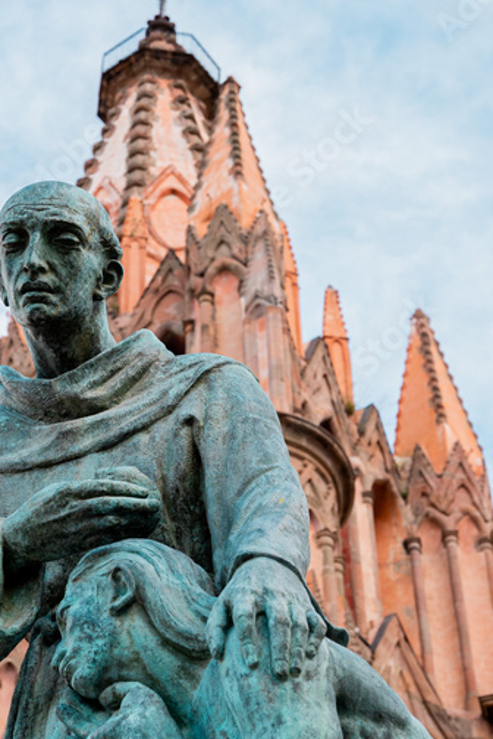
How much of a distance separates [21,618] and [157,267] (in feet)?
104

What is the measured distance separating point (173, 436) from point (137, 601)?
624mm

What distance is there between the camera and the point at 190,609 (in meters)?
4.21

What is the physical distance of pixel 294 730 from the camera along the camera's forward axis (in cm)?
379

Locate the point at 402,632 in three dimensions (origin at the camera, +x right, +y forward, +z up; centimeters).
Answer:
(239, 2893, -403)

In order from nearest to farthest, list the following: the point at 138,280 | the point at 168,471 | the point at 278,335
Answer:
the point at 168,471
the point at 278,335
the point at 138,280

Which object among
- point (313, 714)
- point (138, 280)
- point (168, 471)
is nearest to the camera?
point (313, 714)

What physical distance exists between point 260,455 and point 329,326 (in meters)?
35.1

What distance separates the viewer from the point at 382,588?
33.8 metres

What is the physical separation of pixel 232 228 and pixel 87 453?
94.7 ft

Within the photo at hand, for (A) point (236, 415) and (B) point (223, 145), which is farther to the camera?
(B) point (223, 145)

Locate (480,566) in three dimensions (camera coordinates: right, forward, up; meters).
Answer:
(4.23, 34.33, -3.57)

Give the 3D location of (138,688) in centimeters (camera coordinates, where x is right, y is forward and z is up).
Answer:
(-23, 407, -69)

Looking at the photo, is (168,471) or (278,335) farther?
(278,335)

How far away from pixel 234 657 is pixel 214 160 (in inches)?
1355

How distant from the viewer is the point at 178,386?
4830mm

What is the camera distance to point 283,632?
3870 millimetres

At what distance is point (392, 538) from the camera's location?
34694mm

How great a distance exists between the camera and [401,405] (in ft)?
129

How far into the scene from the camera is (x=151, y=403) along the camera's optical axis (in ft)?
15.8

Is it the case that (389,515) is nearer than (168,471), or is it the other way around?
(168,471)

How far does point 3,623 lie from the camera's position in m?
4.33

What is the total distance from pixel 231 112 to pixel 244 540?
36058 millimetres
